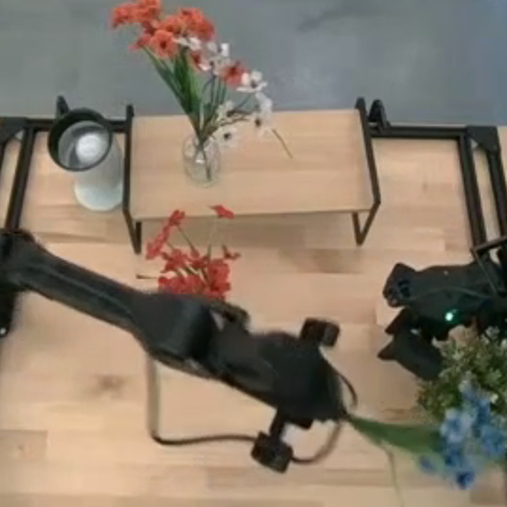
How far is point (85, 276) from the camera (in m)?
0.643
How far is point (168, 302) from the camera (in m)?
0.633
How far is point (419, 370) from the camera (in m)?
0.767
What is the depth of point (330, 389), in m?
0.637
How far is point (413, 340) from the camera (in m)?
0.773
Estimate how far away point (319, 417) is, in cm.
63.1
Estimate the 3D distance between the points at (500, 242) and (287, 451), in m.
0.355
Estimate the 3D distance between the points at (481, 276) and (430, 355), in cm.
13.1
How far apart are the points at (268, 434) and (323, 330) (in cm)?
13.4
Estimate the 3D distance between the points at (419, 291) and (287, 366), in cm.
22.9
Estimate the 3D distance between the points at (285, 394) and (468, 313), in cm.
28.0
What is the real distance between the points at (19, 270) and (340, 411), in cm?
41.2
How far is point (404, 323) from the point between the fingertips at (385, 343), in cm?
4.2
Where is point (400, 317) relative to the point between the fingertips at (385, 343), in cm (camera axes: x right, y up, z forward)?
2.2, 4.0, -0.2
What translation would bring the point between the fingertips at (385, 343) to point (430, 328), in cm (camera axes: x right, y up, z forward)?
3.9, 3.7, -8.7
